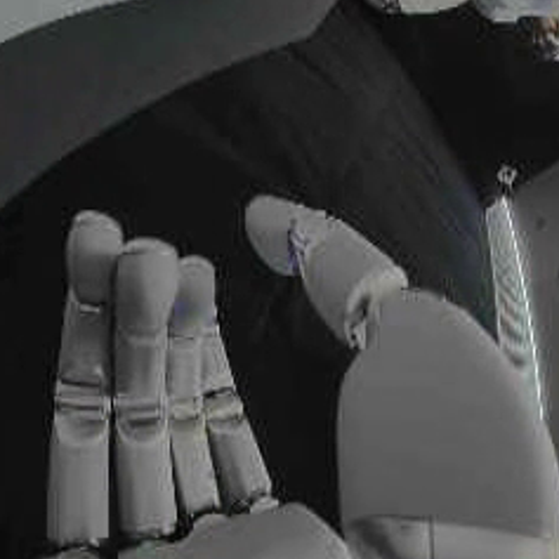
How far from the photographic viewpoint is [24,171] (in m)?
0.204

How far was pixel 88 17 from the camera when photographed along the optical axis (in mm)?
167

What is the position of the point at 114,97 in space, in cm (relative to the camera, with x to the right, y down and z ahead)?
(-15.5, -14.2, 26.5)

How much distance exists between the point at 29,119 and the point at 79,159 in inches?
3.50

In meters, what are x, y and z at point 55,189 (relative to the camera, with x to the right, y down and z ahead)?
(-0.198, -0.069, 0.240)

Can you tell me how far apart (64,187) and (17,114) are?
9.1 cm

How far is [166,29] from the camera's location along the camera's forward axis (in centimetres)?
25.9

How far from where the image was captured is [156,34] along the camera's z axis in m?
0.252

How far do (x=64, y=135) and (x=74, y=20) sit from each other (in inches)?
3.77

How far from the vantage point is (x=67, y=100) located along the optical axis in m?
0.203

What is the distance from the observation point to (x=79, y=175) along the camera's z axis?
0.859ft

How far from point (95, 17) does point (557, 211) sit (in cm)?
309.1

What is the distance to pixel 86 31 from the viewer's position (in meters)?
0.174

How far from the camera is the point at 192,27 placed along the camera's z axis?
0.957 ft

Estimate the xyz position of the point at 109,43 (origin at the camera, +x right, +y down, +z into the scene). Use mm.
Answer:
(-130, -150, 205)

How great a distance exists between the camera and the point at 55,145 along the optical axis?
0.225 m
